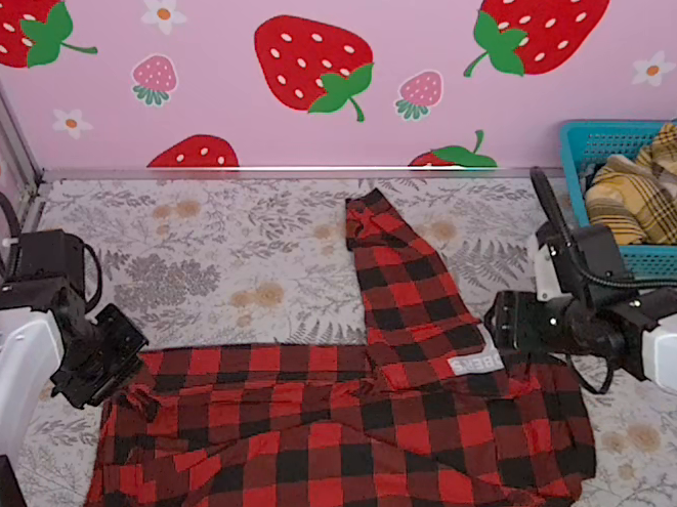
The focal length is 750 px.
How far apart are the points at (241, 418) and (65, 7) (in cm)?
61.3
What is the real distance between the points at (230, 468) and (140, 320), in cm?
27.6
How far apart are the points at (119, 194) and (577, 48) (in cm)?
74.5
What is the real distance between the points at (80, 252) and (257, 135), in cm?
51.2
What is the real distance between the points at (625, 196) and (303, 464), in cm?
58.0
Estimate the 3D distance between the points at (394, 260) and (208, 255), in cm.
28.2
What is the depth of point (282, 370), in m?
0.987
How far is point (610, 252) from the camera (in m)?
0.721
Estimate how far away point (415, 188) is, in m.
1.224
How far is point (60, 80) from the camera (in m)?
1.120
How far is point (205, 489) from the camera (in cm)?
88.1
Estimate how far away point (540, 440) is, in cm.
92.0
